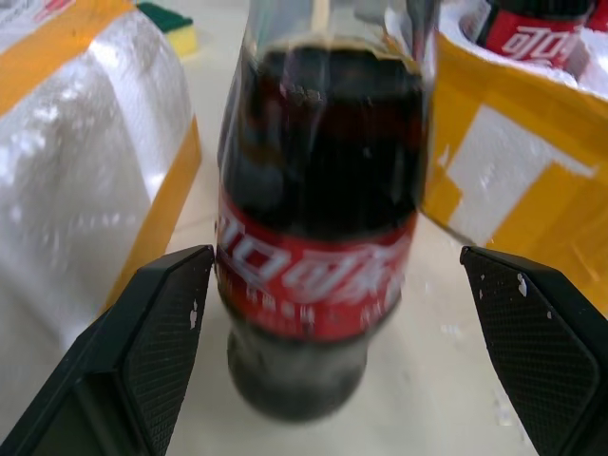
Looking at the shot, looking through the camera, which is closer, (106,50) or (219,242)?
(219,242)

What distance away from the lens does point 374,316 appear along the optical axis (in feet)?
0.329

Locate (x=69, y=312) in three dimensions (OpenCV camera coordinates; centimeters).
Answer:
(-7.8, 2.8, 12.5)

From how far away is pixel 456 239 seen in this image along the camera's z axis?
8.93 inches

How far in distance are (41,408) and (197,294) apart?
0.039 meters

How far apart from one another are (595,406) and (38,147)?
0.145m

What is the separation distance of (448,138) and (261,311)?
0.493 ft

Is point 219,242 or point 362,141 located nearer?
point 362,141

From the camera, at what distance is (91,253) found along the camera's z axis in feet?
0.445

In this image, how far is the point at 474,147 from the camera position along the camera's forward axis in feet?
0.609

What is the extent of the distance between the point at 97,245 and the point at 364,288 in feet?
0.340

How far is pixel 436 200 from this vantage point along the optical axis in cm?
22.4

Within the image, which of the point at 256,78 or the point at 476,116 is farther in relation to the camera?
the point at 476,116

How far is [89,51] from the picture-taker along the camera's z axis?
0.144 meters

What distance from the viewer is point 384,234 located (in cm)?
8.5

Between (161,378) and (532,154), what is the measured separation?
0.172m

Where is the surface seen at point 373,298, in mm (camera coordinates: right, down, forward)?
(18, 18, 95)

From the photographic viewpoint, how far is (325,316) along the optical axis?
9.2cm

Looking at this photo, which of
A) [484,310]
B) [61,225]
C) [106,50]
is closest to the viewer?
[484,310]

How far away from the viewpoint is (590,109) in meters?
0.145

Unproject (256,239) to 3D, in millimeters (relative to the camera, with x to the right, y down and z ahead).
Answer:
(-11, 2, 86)

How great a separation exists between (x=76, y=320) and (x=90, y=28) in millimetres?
118

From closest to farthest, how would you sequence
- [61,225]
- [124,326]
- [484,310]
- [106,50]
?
[124,326] < [484,310] < [61,225] < [106,50]
